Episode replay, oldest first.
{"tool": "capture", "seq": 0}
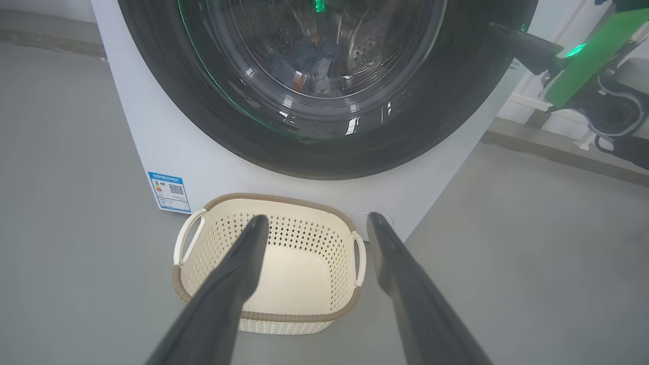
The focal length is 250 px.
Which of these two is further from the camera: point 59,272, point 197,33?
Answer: Point 59,272
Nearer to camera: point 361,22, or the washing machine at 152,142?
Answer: Point 361,22
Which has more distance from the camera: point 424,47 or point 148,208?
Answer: Point 148,208
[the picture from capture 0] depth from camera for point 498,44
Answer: Approximately 26.8 cm
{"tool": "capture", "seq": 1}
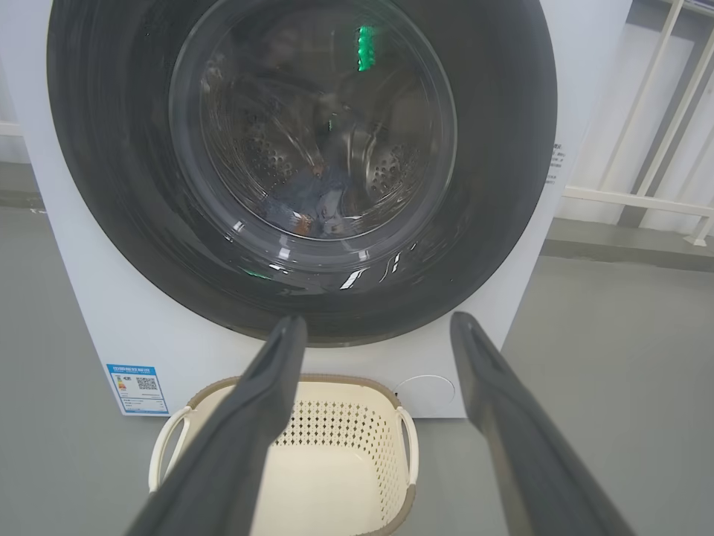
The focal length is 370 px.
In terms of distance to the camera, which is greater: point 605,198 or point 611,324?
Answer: Point 605,198
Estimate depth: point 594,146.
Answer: Approximately 123.8 cm
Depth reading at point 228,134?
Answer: Approximately 40.8 cm
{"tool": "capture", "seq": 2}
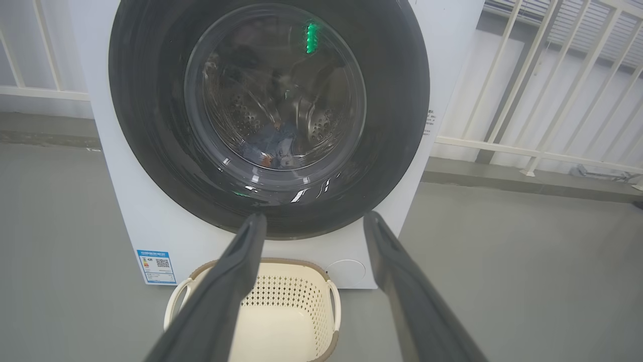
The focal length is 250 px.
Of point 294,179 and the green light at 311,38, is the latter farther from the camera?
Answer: No
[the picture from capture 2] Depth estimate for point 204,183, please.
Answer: Approximately 41.9 cm
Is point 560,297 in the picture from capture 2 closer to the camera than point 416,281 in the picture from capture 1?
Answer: No
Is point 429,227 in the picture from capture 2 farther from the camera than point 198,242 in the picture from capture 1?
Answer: Yes
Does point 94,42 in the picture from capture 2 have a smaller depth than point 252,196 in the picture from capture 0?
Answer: Yes
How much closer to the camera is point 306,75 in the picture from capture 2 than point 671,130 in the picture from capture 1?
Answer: 78.0 cm
